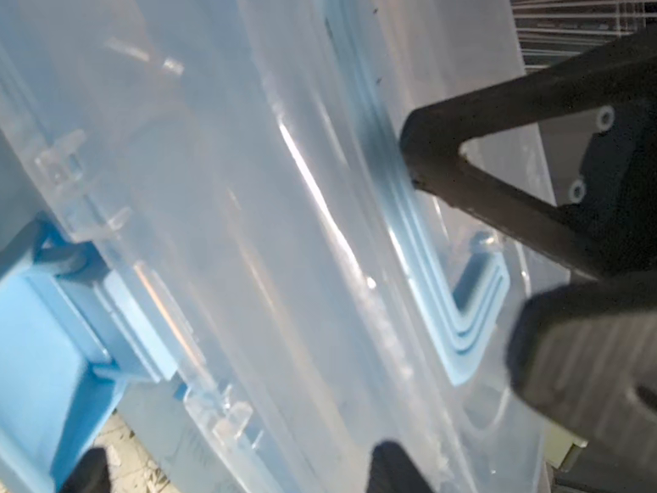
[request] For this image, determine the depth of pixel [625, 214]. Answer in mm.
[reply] Its depth is about 162mm.
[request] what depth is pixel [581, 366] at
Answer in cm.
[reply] Close to 8.8cm.
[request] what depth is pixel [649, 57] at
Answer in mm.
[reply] The camera is 143mm from pixel [649, 57].
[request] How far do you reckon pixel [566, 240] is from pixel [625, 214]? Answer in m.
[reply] That's roughly 0.015m.
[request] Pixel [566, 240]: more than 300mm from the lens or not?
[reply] no
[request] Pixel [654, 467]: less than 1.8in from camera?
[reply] no
